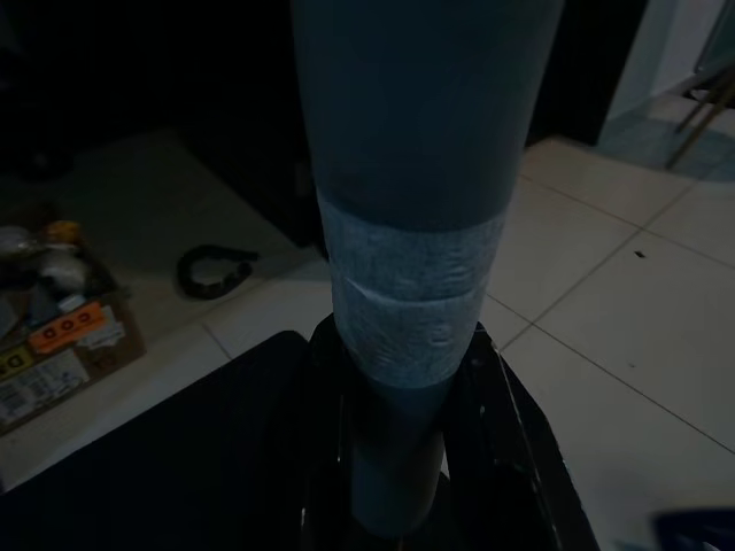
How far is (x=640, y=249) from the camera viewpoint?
123.4cm

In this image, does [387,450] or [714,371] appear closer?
[387,450]

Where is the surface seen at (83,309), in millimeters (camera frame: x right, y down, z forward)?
(-536, 68, 888)

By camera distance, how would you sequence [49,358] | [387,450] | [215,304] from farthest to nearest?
[215,304] > [49,358] > [387,450]

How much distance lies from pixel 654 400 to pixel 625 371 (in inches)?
2.94

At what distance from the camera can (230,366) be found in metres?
0.992

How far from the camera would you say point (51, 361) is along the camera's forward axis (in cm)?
88.4

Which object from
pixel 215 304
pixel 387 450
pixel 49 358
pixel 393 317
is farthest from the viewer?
pixel 215 304

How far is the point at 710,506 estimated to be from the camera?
2.527 feet

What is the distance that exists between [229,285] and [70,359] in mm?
376

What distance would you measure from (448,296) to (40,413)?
43.69 inches

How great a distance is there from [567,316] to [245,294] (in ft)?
2.542

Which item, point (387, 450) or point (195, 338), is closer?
point (387, 450)

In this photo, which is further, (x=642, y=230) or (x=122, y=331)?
(x=642, y=230)

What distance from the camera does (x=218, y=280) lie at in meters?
1.198

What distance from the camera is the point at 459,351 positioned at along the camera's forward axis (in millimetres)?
70

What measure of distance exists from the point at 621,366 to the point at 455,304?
3.466 ft

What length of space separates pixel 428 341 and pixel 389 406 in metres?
0.017

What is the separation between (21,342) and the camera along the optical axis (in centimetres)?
83.8

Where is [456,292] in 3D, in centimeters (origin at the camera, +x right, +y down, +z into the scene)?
(1.2, 0.2, 6.0)

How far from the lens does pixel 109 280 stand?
98.1cm

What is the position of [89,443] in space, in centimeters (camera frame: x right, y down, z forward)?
(-51.8, 32.1, 87.6)

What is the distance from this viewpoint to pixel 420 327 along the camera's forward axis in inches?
2.44
